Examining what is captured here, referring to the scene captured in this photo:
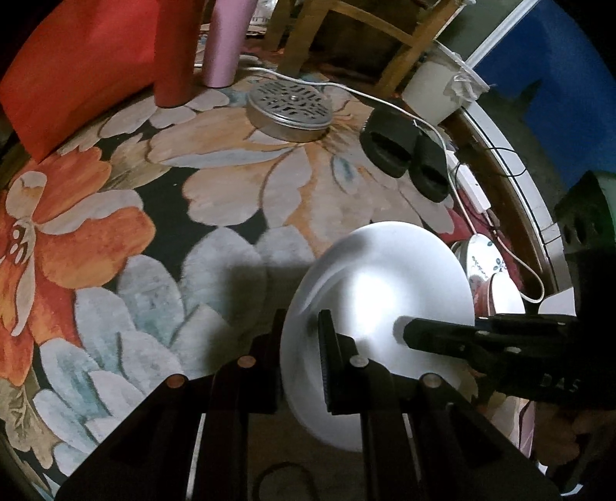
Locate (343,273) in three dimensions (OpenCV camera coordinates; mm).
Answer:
(21, 10, 138)

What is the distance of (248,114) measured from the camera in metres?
0.30

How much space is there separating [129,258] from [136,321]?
0.06 metres

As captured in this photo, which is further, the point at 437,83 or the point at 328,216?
the point at 437,83

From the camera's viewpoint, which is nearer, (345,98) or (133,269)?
(133,269)

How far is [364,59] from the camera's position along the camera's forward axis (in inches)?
22.01

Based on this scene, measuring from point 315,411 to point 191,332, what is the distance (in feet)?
0.46

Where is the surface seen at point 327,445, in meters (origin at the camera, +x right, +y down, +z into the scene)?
(0.020, 0.188, 0.183)

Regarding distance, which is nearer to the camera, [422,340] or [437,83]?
[422,340]

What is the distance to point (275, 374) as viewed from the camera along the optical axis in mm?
78

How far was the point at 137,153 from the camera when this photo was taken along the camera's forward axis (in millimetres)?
220

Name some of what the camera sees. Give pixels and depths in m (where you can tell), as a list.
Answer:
- flowered rug [231, 185]: 0.252 m
- pink tumbler [223, 42]
- round perforated metal tin [289, 108]: 0.293 m
- power strip [474, 189]: 0.471 m
- red cushion [77, 66]

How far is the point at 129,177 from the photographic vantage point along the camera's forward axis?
0.679ft

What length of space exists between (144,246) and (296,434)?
23.2 cm

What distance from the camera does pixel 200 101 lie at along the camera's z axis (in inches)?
11.33

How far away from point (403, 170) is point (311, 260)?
0.25m

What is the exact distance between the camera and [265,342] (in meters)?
0.09

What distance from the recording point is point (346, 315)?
145 millimetres
